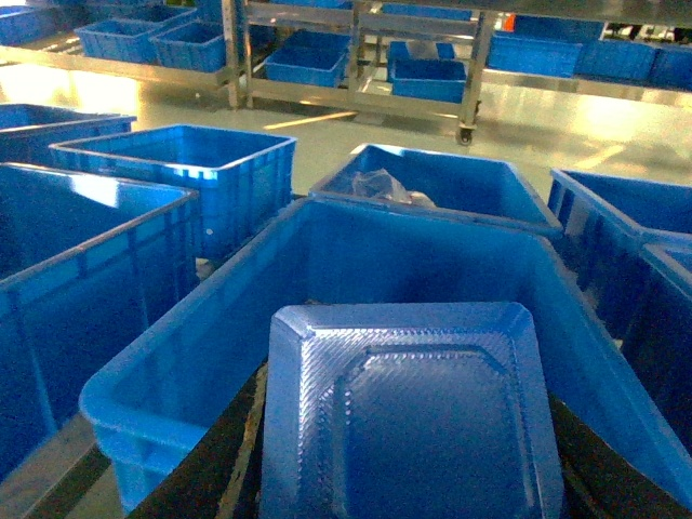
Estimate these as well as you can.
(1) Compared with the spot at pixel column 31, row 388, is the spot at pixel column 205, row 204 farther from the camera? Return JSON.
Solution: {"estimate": true}
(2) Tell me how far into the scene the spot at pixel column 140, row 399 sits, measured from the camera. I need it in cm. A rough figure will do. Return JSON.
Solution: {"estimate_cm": 26}
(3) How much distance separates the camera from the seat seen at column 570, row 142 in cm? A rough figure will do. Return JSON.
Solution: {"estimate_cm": null}
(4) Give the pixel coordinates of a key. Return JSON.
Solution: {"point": null}
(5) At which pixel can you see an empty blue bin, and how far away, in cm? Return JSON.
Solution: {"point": [163, 378], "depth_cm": 29}
